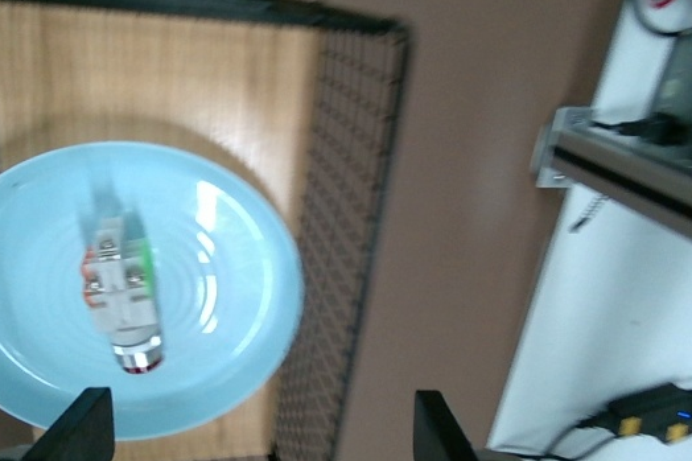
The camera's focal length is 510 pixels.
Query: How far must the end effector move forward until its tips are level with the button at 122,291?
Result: 10.5 centimetres
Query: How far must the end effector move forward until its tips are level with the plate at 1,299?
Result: 10.4 centimetres
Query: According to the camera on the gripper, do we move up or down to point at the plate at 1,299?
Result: Up
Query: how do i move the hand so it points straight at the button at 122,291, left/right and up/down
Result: Left 8.1 centimetres, up 1.8 centimetres
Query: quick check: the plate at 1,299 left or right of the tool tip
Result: Left
